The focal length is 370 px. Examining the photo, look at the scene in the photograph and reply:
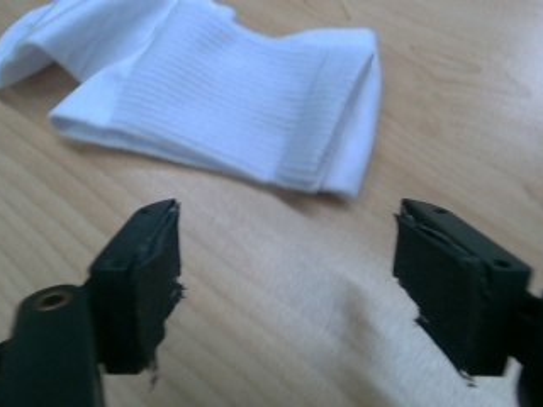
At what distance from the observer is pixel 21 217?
6.39 inches

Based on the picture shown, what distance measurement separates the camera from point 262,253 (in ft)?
0.493

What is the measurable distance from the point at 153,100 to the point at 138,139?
0.064 feet

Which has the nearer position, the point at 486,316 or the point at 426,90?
the point at 486,316

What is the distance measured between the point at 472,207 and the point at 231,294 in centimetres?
10.5

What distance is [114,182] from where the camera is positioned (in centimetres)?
16.9

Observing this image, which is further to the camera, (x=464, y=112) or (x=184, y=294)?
(x=464, y=112)

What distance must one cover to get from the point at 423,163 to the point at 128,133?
5.19 inches

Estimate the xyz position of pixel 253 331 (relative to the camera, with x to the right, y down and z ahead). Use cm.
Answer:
(-0.7, 4.8, 13.7)

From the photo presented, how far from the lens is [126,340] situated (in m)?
0.069

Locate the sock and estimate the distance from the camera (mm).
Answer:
(236,94), 177 mm

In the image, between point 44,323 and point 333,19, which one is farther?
point 333,19

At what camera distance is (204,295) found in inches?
5.67

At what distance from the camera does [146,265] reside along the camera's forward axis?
0.233 ft

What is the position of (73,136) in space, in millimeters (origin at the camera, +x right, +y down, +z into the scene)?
(-92, -31, 167)

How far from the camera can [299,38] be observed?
0.184m

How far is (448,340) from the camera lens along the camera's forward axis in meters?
0.080

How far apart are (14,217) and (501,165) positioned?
0.717 feet
